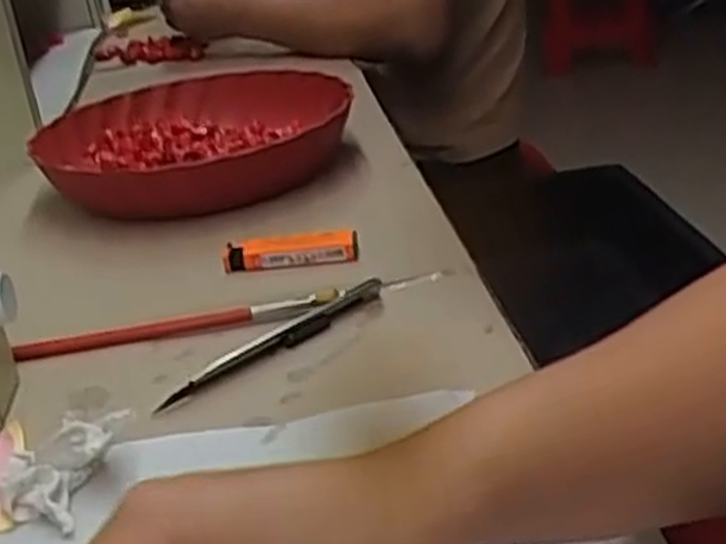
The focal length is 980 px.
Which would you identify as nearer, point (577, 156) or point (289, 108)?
point (289, 108)

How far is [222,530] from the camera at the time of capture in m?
0.227

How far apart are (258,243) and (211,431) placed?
0.176m

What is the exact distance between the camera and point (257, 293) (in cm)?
58.6

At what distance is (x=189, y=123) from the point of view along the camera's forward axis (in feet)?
2.600

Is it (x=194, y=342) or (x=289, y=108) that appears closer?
(x=194, y=342)

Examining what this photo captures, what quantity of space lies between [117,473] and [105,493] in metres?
0.013

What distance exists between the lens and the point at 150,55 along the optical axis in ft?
4.010

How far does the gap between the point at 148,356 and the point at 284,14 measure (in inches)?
26.74

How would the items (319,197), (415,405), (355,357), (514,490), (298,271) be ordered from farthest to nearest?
(319,197)
(298,271)
(355,357)
(415,405)
(514,490)

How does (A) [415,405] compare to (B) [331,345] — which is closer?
(A) [415,405]

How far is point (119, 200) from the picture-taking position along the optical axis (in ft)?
2.213

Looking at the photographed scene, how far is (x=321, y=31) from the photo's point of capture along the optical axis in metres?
1.135

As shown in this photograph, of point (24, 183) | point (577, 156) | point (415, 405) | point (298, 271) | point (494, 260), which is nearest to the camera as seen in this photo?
point (415, 405)

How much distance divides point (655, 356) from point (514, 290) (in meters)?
0.834

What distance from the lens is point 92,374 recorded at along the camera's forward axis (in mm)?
494

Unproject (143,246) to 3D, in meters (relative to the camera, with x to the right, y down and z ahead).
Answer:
(-0.147, -0.017, 0.653)

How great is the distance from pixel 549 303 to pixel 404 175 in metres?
0.488

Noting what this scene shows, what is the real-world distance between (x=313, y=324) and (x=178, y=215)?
0.231 m

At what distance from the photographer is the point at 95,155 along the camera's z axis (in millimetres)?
773

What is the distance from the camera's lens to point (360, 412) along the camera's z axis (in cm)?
43.6

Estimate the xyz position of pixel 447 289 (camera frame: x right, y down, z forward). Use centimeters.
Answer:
(4.6, 1.0, 53.3)

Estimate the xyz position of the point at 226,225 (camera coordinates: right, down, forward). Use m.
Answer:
(-0.094, -0.032, 0.672)
